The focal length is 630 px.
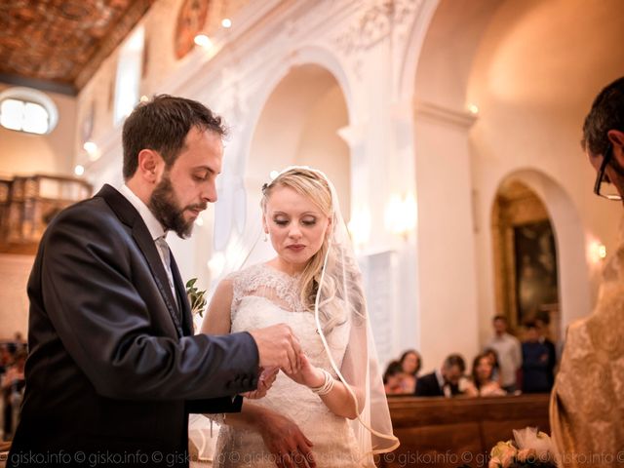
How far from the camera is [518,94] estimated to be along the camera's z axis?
38.1ft

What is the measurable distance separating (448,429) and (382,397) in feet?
4.80

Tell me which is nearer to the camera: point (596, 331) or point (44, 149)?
point (596, 331)

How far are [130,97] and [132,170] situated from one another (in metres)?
14.4

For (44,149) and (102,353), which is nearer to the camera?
(102,353)

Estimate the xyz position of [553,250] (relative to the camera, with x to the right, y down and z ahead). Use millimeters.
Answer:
(5807, 387, 15047)

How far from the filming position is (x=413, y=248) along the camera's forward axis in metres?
6.98

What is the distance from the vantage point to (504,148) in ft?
38.6

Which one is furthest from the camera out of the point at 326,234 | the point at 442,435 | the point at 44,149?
the point at 44,149

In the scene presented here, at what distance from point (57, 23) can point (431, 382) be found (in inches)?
568

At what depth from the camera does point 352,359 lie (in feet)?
7.77

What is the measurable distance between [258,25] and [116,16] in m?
7.60

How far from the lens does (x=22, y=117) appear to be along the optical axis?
382cm

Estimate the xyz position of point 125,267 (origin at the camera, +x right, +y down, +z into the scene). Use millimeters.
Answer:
(-516, 93, 1729)

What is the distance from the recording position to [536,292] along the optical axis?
15.0 m

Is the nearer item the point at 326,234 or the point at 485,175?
the point at 326,234

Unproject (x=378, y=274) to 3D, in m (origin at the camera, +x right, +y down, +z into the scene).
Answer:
(0.78, 0.47, 7.29)

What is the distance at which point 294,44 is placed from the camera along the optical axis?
9281 millimetres

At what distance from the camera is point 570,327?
1651 mm

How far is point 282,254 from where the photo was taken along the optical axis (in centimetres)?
246

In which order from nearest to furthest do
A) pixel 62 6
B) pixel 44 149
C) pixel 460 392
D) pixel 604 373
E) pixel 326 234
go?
1. pixel 604 373
2. pixel 326 234
3. pixel 44 149
4. pixel 460 392
5. pixel 62 6

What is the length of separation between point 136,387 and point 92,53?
59.2 ft

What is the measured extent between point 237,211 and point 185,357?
1.47m
